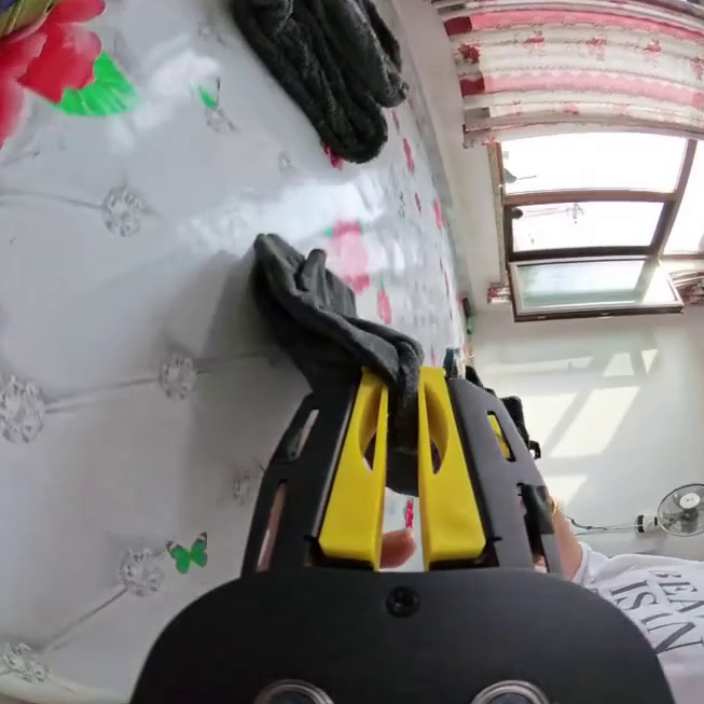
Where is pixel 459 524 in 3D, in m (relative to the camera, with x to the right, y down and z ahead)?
(0.024, 0.041, 0.061)

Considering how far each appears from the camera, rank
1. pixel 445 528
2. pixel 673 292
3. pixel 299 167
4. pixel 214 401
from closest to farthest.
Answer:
pixel 445 528 → pixel 214 401 → pixel 299 167 → pixel 673 292

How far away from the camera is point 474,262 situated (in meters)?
2.365

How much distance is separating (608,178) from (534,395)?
1913 mm

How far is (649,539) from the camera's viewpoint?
1.242 meters

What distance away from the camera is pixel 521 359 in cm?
242.3

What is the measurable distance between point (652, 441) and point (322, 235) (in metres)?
2.772

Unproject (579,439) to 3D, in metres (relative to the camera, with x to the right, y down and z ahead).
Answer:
(1.805, 0.701, 1.907)

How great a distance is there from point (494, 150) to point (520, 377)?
6.054 feet

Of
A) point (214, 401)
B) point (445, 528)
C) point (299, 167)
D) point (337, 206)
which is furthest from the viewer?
point (337, 206)

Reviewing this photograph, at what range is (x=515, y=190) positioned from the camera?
1937 mm

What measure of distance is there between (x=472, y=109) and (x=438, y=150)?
0.369 m

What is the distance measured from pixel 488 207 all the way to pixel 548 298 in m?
1.123

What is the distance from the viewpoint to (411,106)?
120.9cm

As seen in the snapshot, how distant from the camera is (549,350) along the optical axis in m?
2.306

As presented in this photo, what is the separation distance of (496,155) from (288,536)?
2.151 m

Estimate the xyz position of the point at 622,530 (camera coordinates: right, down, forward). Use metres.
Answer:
(1.995, 1.375, 1.416)

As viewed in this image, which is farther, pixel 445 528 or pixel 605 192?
pixel 605 192

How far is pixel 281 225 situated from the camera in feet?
1.180

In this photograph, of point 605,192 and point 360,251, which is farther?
point 605,192

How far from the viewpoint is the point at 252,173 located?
0.309 m

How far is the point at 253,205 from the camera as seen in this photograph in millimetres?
313

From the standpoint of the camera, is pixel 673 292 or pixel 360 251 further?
pixel 673 292
